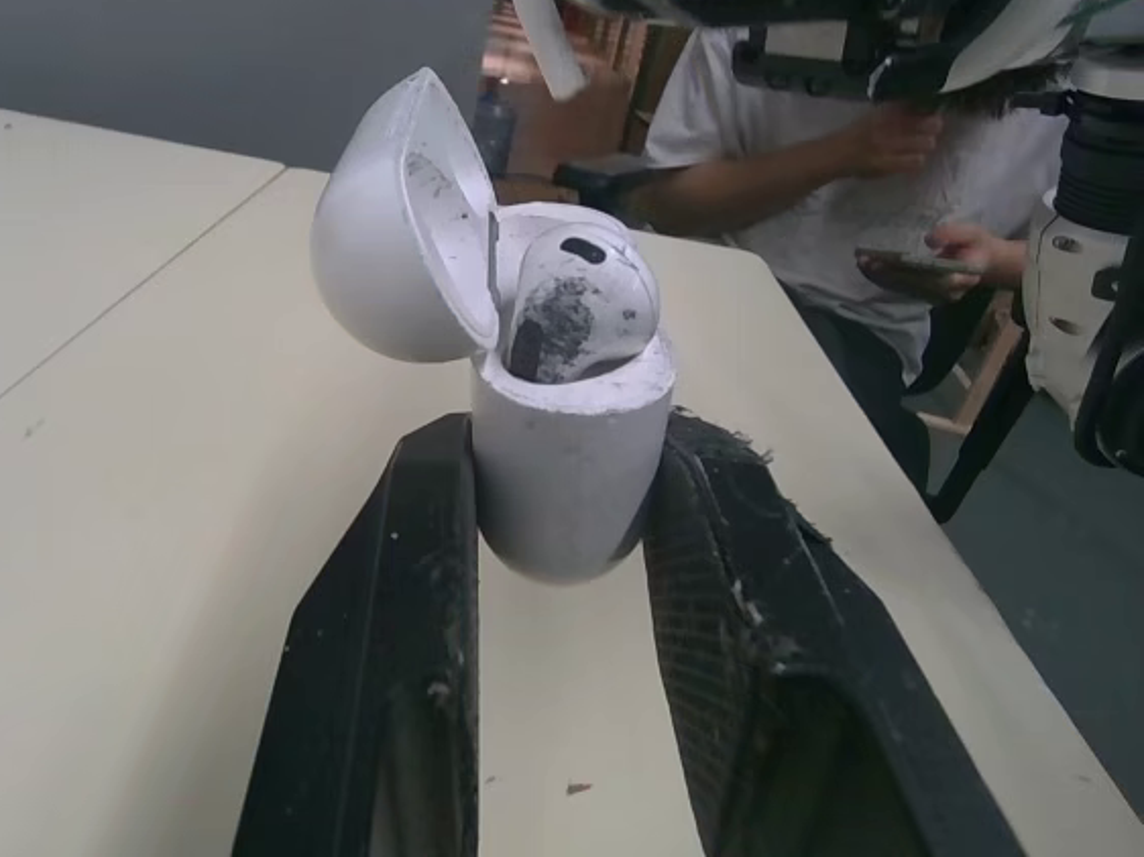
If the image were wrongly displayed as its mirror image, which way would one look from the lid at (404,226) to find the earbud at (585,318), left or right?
left
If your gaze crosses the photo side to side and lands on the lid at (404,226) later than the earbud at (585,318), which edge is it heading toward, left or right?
left
